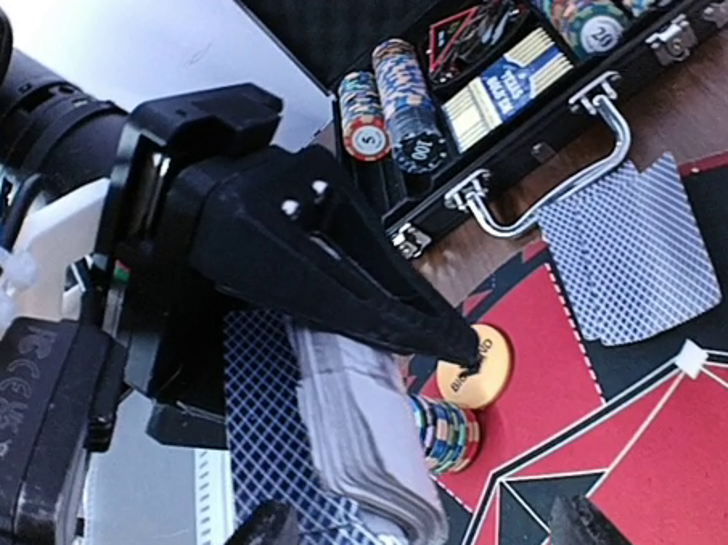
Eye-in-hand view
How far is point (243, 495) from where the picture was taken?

11.9 cm.

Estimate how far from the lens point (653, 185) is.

23.8 cm.

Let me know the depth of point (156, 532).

50.2 cm.

